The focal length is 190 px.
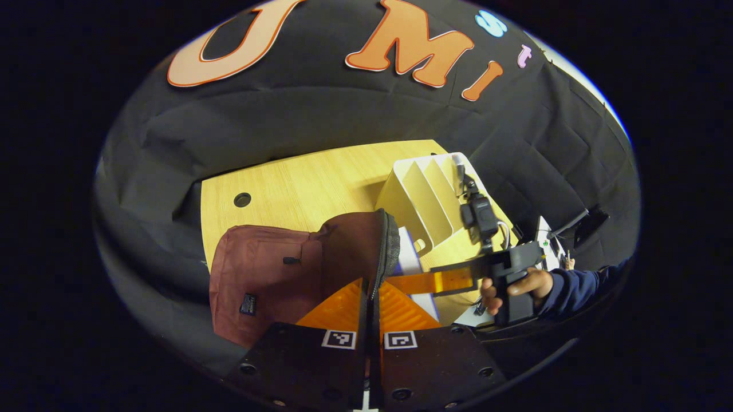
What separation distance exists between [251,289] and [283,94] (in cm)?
49.9

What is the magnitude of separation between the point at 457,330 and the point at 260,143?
60.1 centimetres

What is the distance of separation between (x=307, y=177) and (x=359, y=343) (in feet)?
1.931

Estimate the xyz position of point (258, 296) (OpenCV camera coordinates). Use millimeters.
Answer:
(-209, 189, 280)

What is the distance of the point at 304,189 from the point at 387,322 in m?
0.534

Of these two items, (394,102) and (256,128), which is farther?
(394,102)

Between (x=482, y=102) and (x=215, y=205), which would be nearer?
(x=215, y=205)

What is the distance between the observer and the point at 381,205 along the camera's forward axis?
0.540 meters

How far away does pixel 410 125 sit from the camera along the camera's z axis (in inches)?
27.15

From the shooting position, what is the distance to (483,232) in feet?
0.645

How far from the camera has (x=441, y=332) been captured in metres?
0.061

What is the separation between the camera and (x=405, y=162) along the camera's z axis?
460 mm

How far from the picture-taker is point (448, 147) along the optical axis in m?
1.054

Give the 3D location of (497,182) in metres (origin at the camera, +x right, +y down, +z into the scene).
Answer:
(0.982, -0.248, 1.089)

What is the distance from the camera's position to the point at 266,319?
25.8cm

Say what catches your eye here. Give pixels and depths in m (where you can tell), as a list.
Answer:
- wooden table (298, 177): 0.572 m
- cable (506, 234)
- maroon schoolbag (257, 274): 0.303 m
- cream bookshelf (424, 200): 0.480 m

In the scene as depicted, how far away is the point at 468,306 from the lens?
433 mm

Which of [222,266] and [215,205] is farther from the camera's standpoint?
[215,205]
